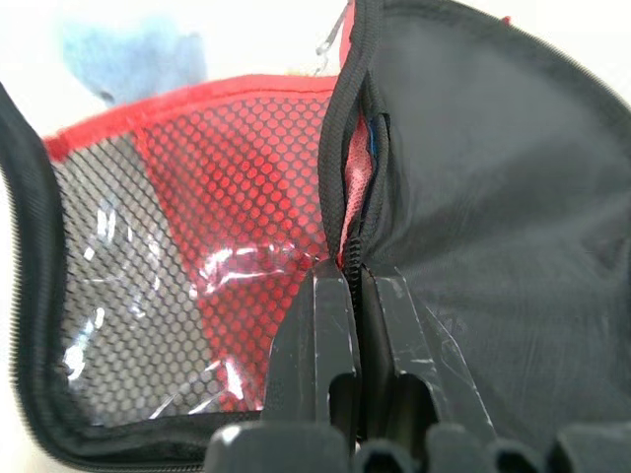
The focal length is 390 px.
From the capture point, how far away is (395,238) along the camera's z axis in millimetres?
118

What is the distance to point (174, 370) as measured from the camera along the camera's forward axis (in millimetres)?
114

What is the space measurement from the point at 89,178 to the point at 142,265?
0.142ft

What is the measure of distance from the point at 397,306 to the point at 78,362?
0.104 meters

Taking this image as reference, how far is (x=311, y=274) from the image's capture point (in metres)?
0.083

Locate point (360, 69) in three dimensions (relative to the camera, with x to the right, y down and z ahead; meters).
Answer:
(0.013, -0.048, 0.111)

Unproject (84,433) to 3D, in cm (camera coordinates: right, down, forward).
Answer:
(-6.6, 5.6, 11.0)

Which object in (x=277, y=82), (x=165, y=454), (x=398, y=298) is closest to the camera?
(x=398, y=298)

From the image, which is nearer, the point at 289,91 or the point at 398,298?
the point at 398,298

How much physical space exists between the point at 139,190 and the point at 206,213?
0.099 feet

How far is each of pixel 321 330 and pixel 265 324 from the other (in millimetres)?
49

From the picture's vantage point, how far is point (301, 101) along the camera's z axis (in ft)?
0.450

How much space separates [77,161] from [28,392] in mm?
81

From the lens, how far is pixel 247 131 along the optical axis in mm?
137

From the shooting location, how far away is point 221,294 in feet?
0.393

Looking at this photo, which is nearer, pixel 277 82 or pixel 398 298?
pixel 398 298

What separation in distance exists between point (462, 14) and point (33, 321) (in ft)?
0.715

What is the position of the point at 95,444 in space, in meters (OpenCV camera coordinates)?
(-0.061, 0.057, 0.106)

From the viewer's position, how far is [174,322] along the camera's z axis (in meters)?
0.120

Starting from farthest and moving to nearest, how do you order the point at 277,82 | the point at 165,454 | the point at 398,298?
the point at 277,82 → the point at 165,454 → the point at 398,298

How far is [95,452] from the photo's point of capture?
0.105 metres

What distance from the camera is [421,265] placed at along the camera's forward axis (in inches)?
4.61

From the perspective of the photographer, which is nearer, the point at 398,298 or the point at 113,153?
the point at 398,298
